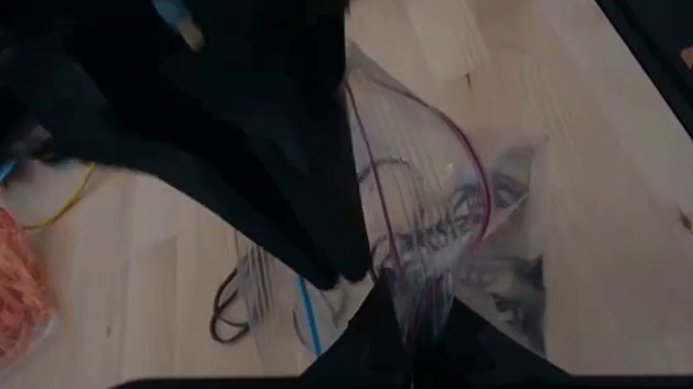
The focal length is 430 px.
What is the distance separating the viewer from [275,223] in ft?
0.37

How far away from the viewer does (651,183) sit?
0.21 meters

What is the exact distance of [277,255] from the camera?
11.8 cm

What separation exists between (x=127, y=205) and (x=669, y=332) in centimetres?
37.7

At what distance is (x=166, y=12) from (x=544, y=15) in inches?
10.65

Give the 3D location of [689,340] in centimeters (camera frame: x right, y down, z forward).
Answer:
(15.6, 6.7, 18.1)

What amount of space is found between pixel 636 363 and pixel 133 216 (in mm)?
352

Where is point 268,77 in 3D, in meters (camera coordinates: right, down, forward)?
(-0.016, -0.024, 0.091)

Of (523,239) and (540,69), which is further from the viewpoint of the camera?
(540,69)

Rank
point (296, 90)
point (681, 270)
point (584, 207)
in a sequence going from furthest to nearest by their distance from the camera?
point (584, 207) → point (681, 270) → point (296, 90)

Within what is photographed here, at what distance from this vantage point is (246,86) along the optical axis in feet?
0.30

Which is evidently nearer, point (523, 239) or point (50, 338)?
point (523, 239)

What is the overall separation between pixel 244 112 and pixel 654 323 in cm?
20.6

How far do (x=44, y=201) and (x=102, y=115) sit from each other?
1.244 ft

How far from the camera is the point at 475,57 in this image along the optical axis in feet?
0.96

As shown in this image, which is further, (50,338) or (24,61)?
(50,338)

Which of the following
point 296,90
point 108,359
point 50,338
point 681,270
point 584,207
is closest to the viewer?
point 296,90

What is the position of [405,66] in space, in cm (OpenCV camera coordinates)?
(4.4, -9.3, 31.3)

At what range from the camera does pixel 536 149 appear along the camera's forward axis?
0.813 ft

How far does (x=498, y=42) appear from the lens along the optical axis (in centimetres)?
29.2

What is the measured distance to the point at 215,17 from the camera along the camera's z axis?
88mm

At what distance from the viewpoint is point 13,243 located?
35.4 cm

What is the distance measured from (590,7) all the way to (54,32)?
30.2 cm
